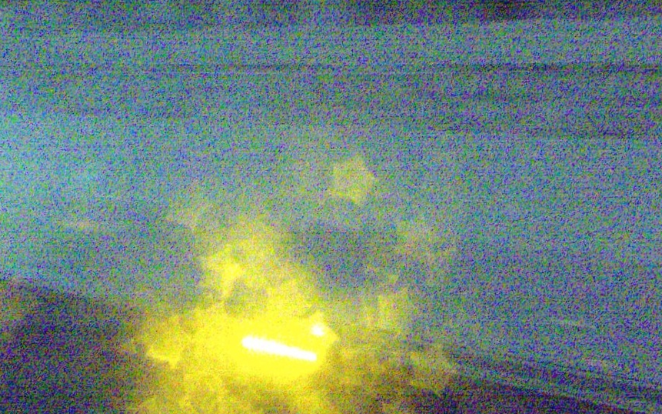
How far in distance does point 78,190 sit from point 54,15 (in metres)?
1.03

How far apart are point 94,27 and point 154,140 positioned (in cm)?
77

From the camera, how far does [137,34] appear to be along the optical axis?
423cm

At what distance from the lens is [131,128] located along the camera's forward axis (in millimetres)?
4174

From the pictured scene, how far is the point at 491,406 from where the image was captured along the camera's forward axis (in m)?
4.89

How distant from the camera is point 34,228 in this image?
4.45 m

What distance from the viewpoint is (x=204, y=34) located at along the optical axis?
4004mm

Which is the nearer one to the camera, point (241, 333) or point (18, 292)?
point (241, 333)

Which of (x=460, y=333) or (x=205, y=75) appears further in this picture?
(x=205, y=75)

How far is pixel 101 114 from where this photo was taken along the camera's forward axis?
4288 mm

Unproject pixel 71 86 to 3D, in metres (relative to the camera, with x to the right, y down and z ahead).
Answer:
(-1.52, -0.67, 4.43)

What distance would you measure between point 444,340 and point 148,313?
1.63 meters

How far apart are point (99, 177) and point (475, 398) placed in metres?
2.75

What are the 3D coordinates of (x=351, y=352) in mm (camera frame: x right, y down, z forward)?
(89, 624, 3351)

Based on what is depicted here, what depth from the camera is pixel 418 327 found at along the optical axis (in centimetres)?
327

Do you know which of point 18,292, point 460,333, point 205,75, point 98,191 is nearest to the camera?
point 460,333

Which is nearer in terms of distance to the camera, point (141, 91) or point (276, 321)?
point (276, 321)

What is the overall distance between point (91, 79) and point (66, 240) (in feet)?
2.95

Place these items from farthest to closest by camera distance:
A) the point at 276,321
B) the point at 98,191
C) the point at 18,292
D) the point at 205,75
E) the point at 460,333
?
the point at 18,292 → the point at 98,191 → the point at 205,75 → the point at 276,321 → the point at 460,333

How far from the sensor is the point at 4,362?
454cm

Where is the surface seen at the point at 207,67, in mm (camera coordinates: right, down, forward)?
(-649, -695, 3975)

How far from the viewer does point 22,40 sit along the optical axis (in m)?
4.68

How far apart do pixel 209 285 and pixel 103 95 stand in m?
1.29
